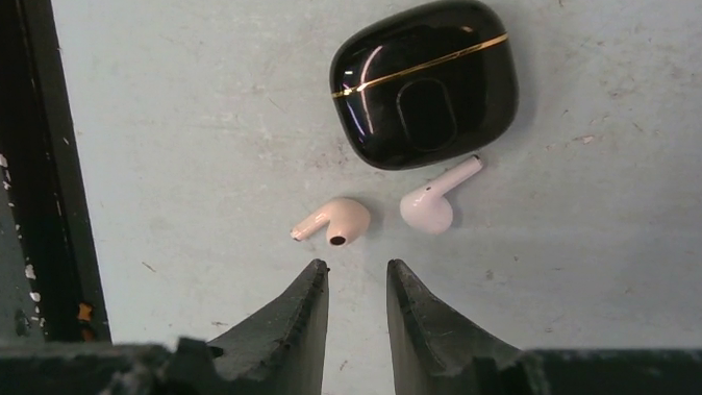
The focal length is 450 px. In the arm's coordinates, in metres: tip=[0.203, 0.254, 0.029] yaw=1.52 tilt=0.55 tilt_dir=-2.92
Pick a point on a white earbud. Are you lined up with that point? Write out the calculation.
White earbud: at (342, 213)
Going straight down, the gripper lands at: (365, 239)
Error right in the image ≈ -0.008 m
Error up in the image ≈ 0.015 m
Image right, in the arm's axes = (cos(yaw), sin(yaw)) = (cos(1.52), sin(1.52)) = (0.051, 0.999)
Image up, in the arm's axes = (-sin(yaw), cos(yaw)) = (-0.999, 0.051)
Move = error right × image right + error up × image up = -0.008 × (0.051, 0.999) + 0.015 × (-0.999, 0.051) = (-0.015, -0.007) m
New position = tip + move = (0.203, 0.254) + (-0.015, -0.007) = (0.188, 0.247) m
Distance to move = √((-0.015)² + (-0.007)²) = 0.017 m
Lined up (within 0.02 m)? 0.017 < 0.02, so yes
